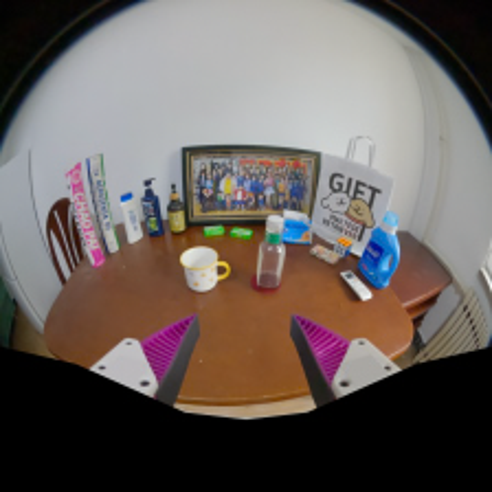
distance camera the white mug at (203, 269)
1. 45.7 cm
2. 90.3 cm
1.
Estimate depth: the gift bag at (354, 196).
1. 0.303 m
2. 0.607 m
2.
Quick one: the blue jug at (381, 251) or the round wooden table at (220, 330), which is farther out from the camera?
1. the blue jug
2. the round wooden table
1.
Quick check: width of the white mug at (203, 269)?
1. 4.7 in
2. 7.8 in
1.
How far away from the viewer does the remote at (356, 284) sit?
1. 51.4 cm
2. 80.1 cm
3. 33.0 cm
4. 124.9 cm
1.
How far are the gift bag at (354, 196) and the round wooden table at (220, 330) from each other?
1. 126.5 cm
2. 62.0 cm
2.
